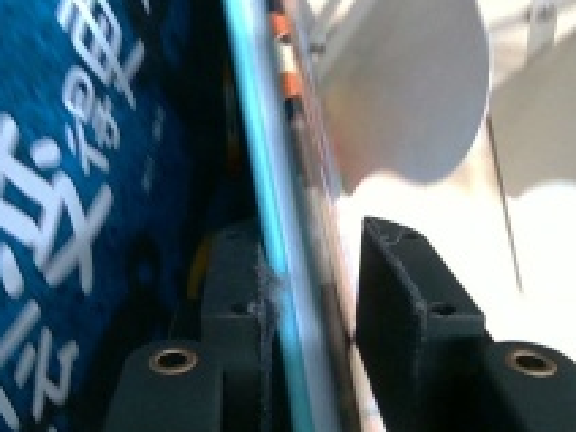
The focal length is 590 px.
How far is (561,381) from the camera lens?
2.72 inches

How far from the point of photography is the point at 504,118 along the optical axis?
37.0 cm

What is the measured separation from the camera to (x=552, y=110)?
1.086ft

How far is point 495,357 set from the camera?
74 mm

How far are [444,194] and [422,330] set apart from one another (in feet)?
1.052

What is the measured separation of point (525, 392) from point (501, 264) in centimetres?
33.4

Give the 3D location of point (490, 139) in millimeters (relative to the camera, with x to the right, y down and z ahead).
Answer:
(139, -52, 412)

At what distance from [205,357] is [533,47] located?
32.3cm

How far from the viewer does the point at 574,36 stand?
0.315 metres

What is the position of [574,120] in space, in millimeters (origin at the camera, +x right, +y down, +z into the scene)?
(150, -50, 317)

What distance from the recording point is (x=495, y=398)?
0.068 m

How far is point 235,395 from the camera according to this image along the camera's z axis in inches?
2.96

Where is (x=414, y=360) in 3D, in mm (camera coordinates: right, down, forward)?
(16, 19, 78)

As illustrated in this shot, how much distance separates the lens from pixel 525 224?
39.9cm

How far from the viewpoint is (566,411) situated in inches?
2.52
